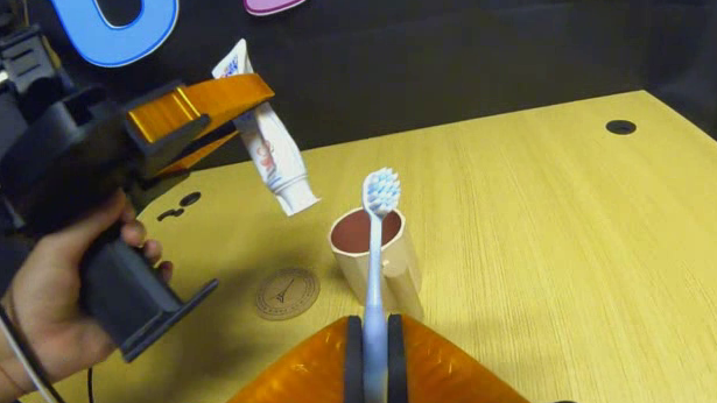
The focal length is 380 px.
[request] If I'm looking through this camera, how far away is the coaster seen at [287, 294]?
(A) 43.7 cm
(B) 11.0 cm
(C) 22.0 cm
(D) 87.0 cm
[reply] A
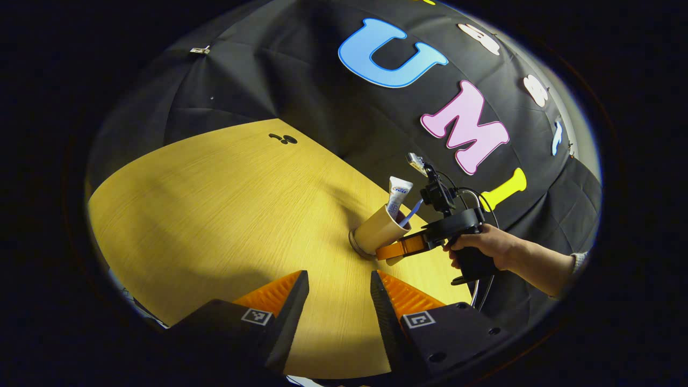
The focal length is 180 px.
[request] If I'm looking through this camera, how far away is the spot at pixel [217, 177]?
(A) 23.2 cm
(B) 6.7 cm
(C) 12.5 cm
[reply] A
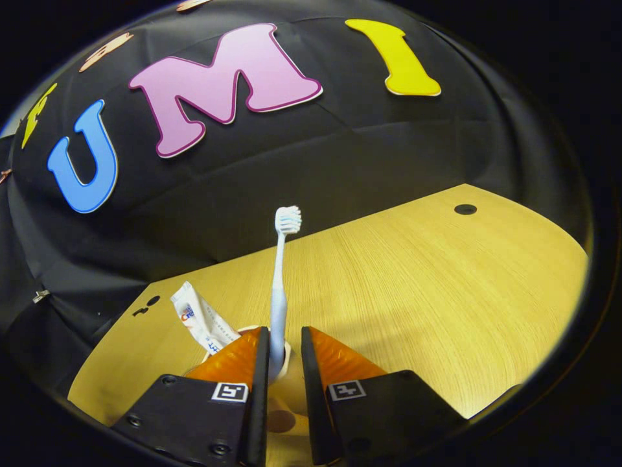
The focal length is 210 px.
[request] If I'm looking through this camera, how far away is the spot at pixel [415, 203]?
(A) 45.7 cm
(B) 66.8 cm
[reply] A
